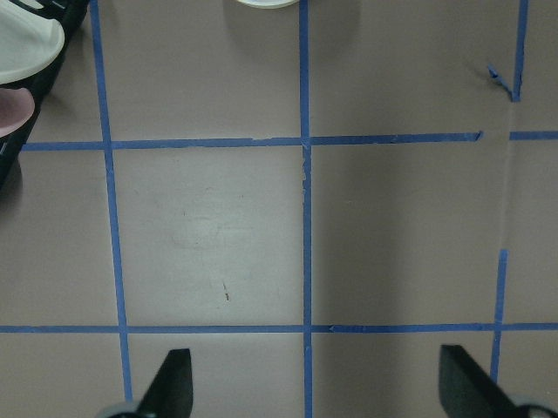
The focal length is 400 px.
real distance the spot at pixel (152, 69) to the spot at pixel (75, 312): 32.7 cm
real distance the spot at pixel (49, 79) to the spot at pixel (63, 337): 32.9 cm
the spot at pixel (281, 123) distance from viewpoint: 47.8 cm
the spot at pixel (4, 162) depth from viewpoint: 48.5 cm
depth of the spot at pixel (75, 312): 52.9 cm
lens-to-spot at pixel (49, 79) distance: 46.9 cm
